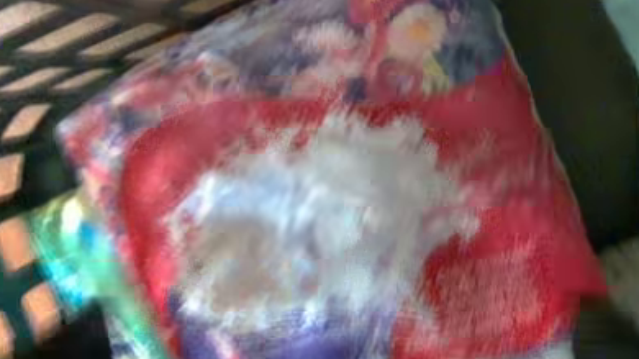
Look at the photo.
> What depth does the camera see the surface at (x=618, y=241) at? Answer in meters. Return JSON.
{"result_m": 0.189}
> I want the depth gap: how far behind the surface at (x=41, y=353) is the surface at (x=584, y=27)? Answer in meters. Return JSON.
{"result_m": 0.095}
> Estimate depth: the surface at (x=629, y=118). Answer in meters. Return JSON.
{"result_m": 0.181}
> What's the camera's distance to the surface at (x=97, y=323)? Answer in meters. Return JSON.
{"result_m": 0.097}
